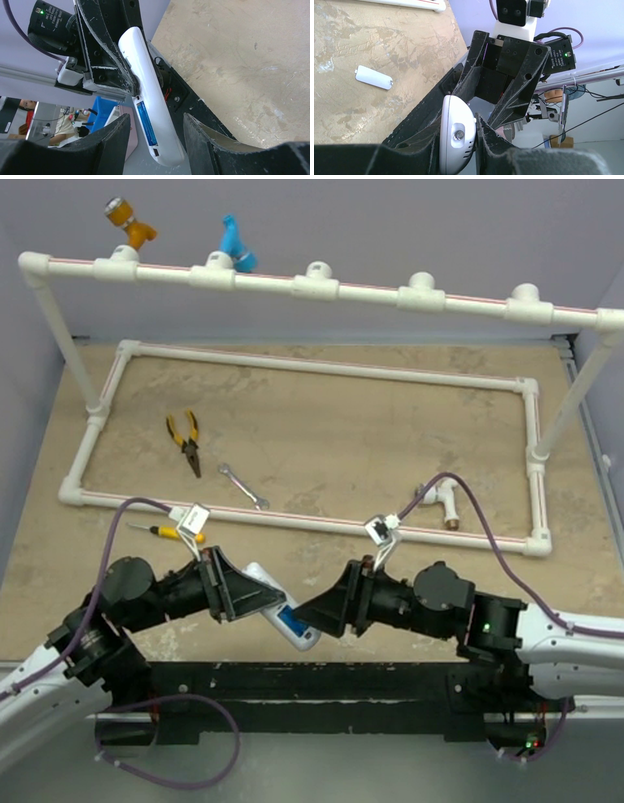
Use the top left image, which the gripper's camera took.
(1) Where does the blue battery seen at (147, 123) sit laterally compared with the fingertips? Give it in millimetres. No need to be exact. Use signs: + is right.
Solution: -9
(2) The blue battery seen at (147, 123) — depth? Give it in millimetres. No need to be exact.
Solution: 153
